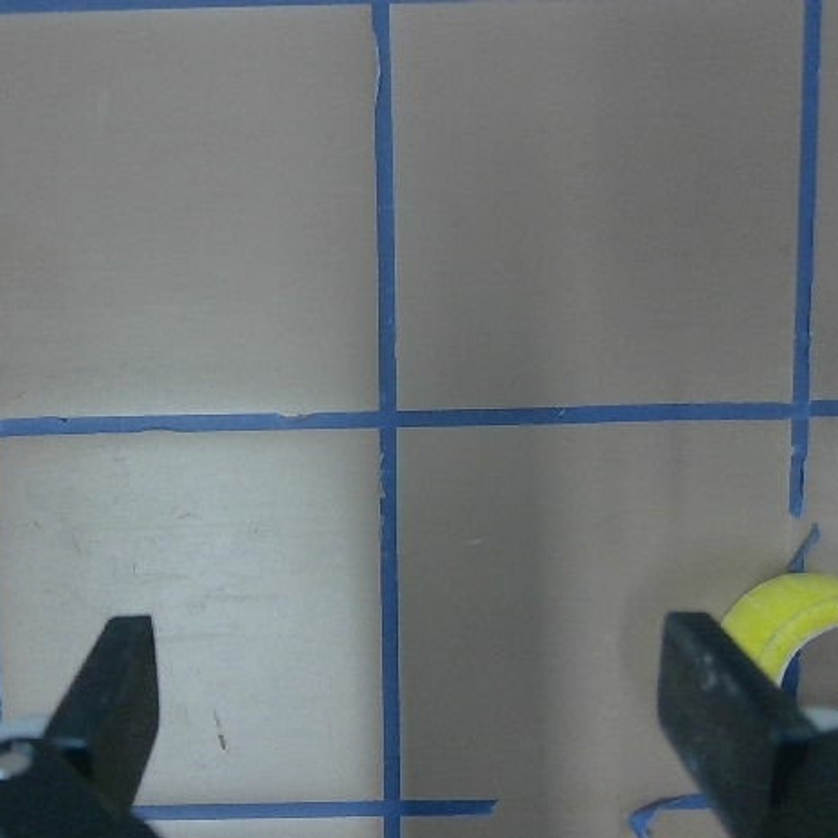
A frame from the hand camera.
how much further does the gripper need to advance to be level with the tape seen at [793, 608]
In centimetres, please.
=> Around 28.5 cm forward.
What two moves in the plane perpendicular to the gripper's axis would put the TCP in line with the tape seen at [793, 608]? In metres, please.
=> The gripper should go 0.226 m right and 0.118 m down.
